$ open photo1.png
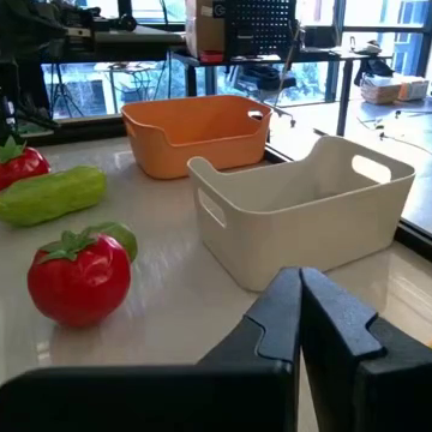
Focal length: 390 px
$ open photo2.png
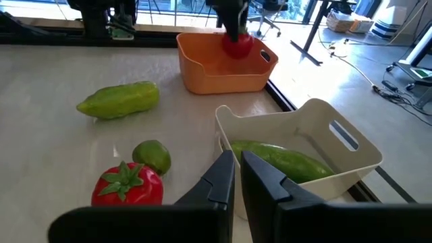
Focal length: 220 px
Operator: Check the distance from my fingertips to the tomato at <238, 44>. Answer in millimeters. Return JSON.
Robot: {"value_mm": 416}
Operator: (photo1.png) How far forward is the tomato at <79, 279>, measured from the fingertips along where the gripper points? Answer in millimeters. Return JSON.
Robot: {"value_mm": 132}
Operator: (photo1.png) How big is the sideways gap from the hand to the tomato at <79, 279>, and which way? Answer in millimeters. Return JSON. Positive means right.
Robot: {"right_mm": -137}
